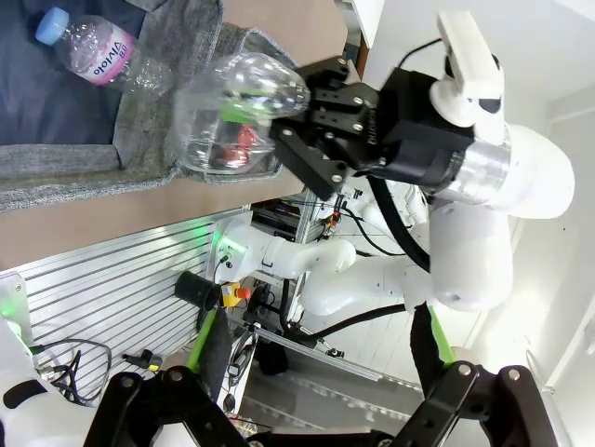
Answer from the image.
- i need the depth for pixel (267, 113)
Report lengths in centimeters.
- Close to 21.9cm.
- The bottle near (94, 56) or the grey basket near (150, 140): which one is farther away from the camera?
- That would be the grey basket.
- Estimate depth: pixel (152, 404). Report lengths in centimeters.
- Its depth is about 9.0cm.
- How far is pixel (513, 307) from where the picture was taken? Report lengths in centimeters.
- It's about 268.3cm away.
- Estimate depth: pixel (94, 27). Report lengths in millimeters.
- 217mm, roughly.
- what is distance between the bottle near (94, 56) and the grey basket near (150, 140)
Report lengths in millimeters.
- I'd say 143mm.
